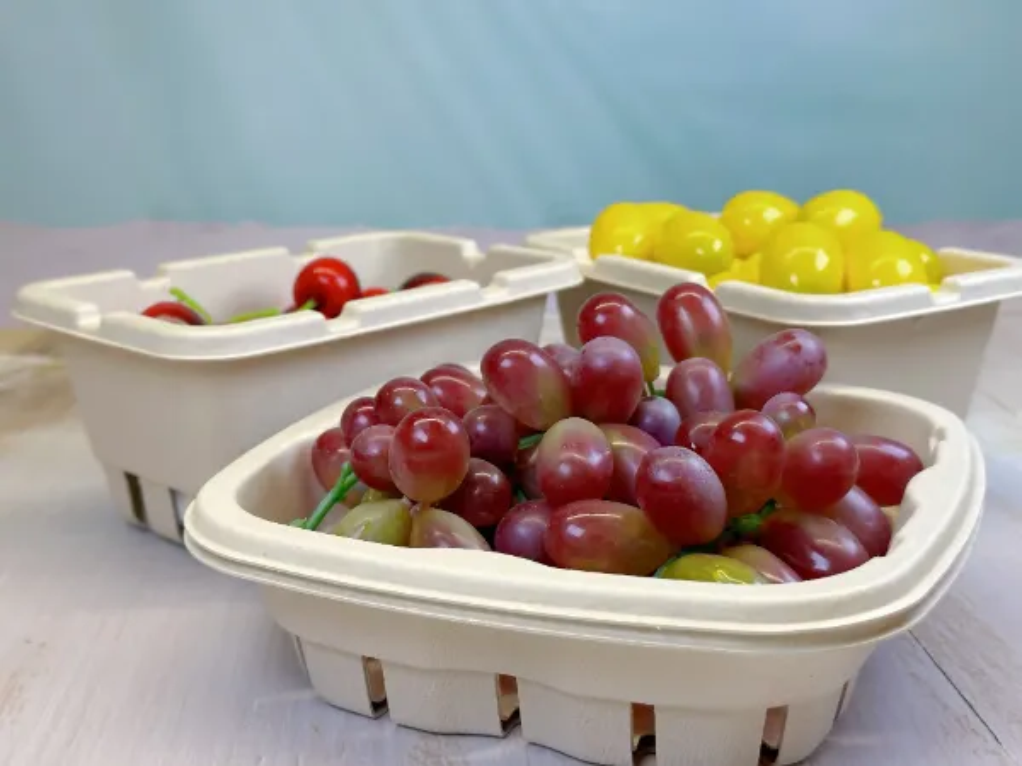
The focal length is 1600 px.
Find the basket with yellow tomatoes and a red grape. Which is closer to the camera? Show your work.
Basket with yellow tomatoes: at (808, 281), depth ≈ 41.2 cm
Red grape: at (605, 538), depth ≈ 29.6 cm
Depths: 29.6 < 41.2
Closer: red grape
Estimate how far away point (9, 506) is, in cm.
41.4
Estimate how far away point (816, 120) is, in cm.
61.1
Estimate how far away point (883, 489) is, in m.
0.330
